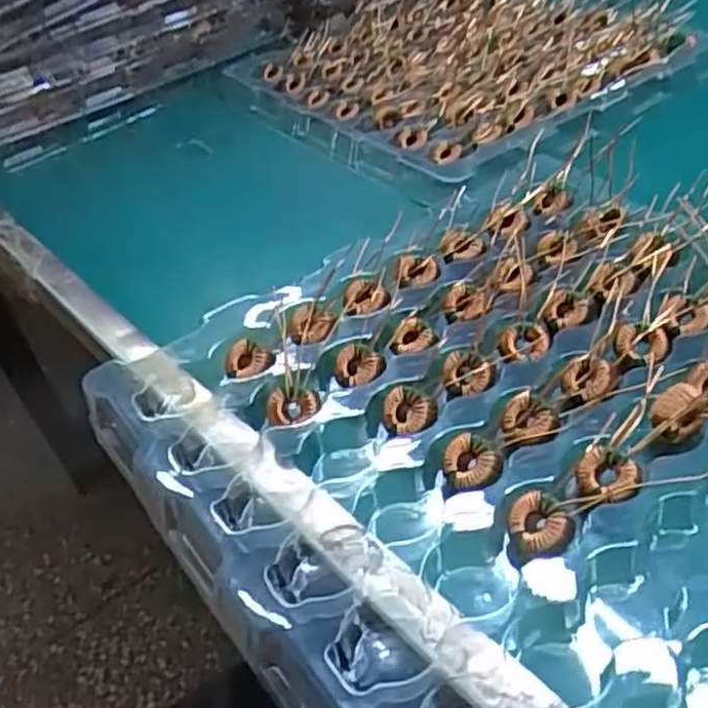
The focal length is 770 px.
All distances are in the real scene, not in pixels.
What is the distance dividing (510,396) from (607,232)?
0.418ft

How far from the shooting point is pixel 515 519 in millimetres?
265

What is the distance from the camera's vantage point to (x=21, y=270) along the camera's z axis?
1.508 ft

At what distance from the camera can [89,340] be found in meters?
0.414

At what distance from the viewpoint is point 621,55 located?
536mm

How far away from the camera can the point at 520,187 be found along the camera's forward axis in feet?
1.387

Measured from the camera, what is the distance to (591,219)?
39.3 cm

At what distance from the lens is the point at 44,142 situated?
583 millimetres

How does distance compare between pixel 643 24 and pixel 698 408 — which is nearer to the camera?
pixel 698 408

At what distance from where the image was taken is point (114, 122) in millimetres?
622

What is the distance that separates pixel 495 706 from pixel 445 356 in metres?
0.142

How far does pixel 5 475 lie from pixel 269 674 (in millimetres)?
1231

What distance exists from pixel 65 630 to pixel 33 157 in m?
0.763

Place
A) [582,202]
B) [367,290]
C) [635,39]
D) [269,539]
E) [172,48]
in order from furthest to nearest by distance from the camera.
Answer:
[172,48]
[635,39]
[582,202]
[367,290]
[269,539]

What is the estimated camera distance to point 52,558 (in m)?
1.217

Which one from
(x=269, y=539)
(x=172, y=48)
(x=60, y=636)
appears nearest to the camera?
(x=269, y=539)

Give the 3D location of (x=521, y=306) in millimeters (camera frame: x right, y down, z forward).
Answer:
(78, -22, 351)

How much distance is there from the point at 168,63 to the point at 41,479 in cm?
89.3

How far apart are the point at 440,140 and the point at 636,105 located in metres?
0.139

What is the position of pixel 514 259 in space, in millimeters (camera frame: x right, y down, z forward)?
(80, -48, 379)

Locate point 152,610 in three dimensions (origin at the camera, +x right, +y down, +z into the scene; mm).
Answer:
(-289, 368, 1133)

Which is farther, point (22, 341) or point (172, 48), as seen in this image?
point (22, 341)

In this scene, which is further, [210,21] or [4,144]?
[210,21]
